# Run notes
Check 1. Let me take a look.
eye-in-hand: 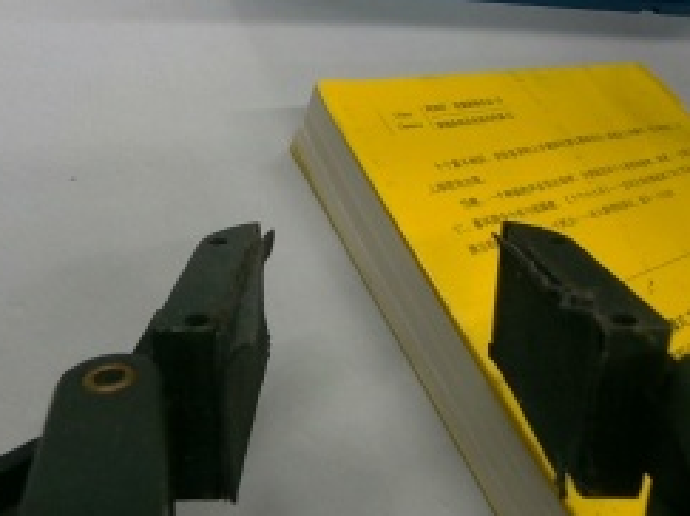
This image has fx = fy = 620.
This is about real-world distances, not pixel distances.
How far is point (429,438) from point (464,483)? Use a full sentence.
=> The 3D distance between point (429,438) and point (464,483) comes to 0.011m.
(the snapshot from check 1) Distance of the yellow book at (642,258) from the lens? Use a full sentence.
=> The yellow book at (642,258) sits 0.151m from the camera.
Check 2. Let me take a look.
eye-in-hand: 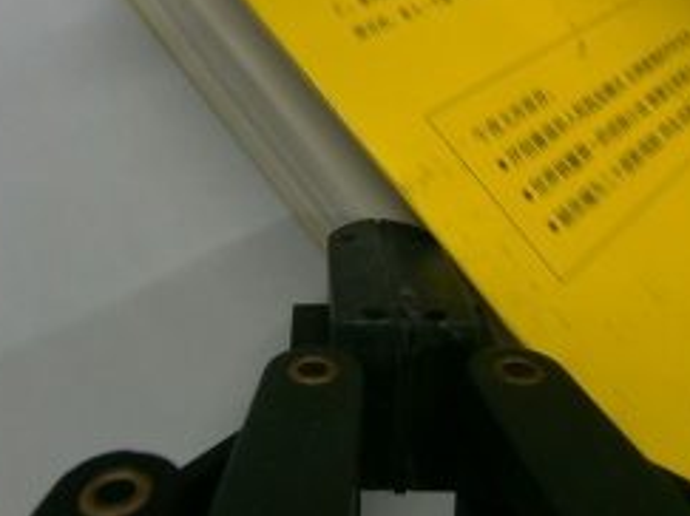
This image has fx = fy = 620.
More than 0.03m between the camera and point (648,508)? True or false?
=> True.
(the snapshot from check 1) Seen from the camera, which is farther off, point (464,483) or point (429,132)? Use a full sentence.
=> Of point (464,483) and point (429,132), the one with the larger depth is point (429,132).
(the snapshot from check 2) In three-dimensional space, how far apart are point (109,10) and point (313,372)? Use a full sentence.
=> The distance separating point (109,10) and point (313,372) is roughly 0.098m.
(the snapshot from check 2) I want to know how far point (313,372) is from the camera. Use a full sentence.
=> Seen from the camera, point (313,372) lies at a depth of 0.069m.
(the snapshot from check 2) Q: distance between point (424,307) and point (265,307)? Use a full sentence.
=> From point (424,307) to point (265,307) it is 0.044m.
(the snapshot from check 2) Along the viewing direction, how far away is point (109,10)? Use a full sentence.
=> Looking through the camera, point (109,10) is about 0.125m away.
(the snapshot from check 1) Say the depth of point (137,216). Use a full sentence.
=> Relative to the camera, point (137,216) sits at a depth of 0.134m.
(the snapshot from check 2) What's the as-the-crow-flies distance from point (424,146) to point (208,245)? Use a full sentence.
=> Point (208,245) lies at a distance from point (424,146) of about 0.043m.
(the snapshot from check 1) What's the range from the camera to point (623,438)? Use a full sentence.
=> The camera is separated from point (623,438) by 0.072m.
